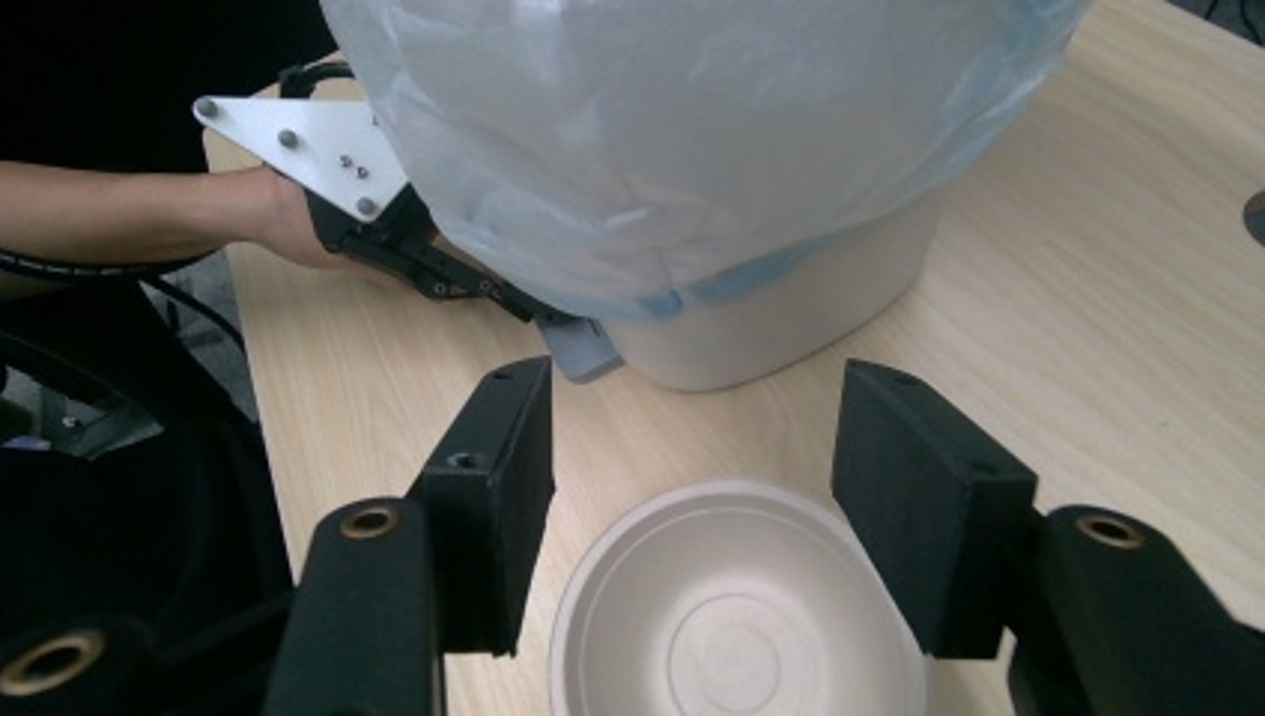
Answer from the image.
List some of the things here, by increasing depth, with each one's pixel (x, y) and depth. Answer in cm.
- white plastic bag: [607, 159]; 16.0 cm
- white trash bin: [833, 290]; 28.1 cm
- white paper bowl: [714, 598]; 28.1 cm

